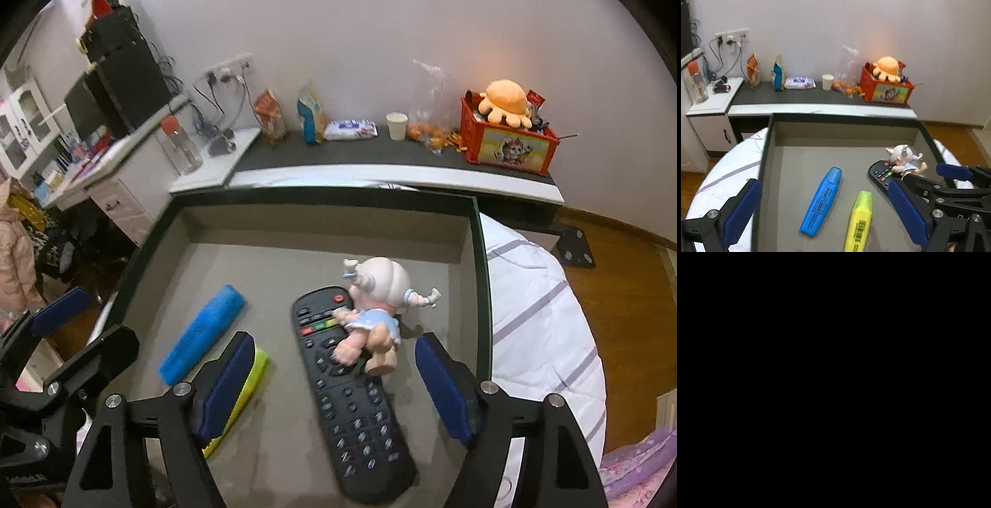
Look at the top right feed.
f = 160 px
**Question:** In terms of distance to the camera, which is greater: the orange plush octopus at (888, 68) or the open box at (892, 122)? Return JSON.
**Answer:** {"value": "orange plush octopus"}

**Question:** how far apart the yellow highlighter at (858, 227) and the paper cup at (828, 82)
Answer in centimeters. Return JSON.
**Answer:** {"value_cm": 92.7}

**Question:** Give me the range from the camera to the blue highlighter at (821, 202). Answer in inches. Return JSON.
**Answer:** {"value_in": 7.3}

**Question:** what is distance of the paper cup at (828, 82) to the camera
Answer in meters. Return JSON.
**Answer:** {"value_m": 0.996}

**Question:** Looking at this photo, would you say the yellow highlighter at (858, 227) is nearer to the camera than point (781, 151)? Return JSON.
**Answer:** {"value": true}

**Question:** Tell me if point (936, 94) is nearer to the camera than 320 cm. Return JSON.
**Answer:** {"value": true}

